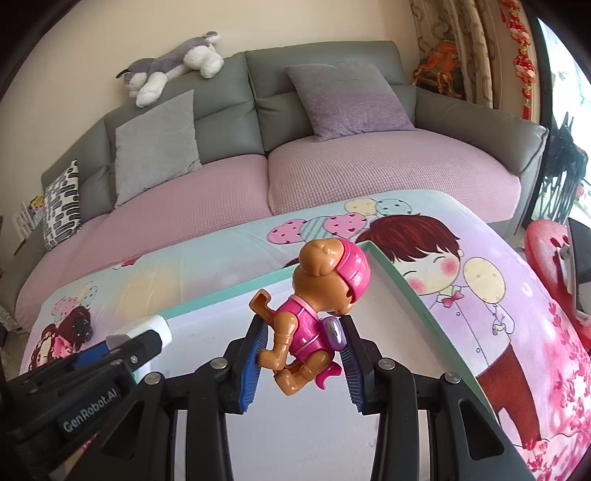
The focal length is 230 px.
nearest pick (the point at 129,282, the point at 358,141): the point at 129,282
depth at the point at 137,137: 62 centimetres
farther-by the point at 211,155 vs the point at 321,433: 62 centimetres
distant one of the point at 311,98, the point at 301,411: the point at 311,98
